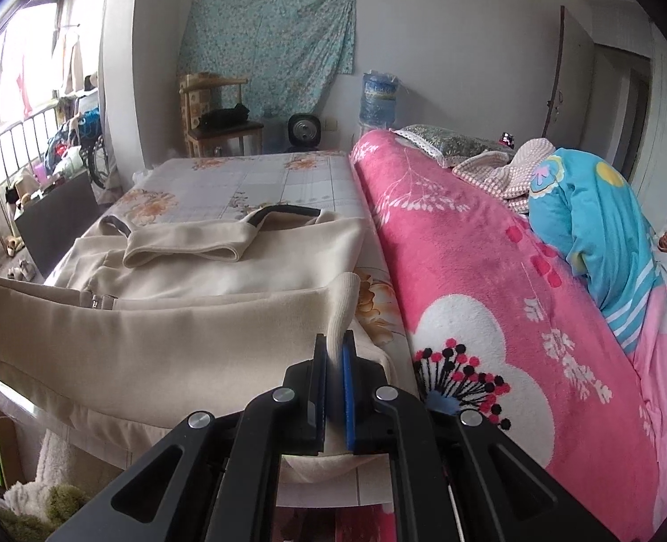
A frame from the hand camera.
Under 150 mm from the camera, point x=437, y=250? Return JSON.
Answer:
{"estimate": false}
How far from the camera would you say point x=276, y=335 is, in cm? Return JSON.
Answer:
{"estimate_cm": 14.9}
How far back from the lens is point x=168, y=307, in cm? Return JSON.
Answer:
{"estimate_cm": 17.6}
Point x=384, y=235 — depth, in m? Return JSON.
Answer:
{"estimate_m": 0.432}
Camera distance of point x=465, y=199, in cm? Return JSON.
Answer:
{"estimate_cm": 50.6}
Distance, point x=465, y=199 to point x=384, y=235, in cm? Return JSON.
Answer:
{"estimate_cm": 22.3}
